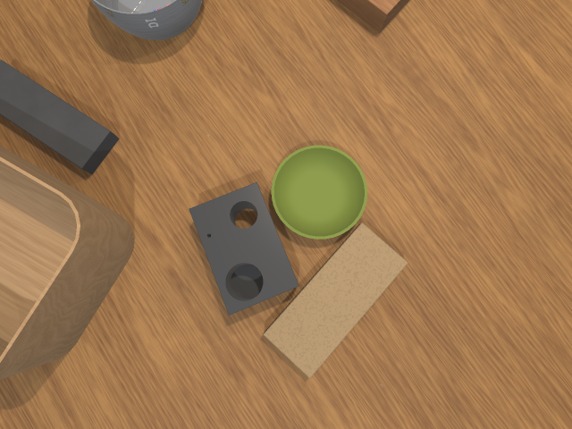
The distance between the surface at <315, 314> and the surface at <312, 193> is 5 inches.
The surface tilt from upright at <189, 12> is 11 deg.
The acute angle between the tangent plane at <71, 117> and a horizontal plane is 0 deg.
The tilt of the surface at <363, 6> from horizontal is 90 deg.
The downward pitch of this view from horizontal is 81 deg.
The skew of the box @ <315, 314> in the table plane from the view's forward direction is 40 deg.
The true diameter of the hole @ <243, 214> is 1 inch.
